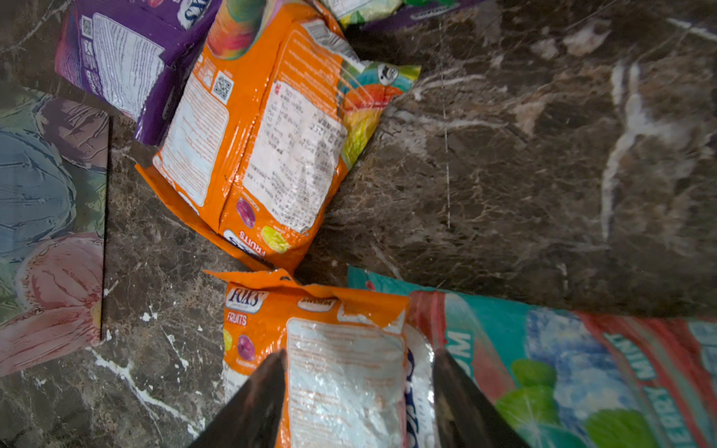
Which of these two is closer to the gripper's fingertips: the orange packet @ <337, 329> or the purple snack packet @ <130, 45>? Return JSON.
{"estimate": "orange packet"}

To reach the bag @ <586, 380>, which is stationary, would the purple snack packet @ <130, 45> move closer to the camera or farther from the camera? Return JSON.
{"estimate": "closer"}

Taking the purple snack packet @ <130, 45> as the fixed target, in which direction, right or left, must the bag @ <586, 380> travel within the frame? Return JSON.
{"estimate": "left"}

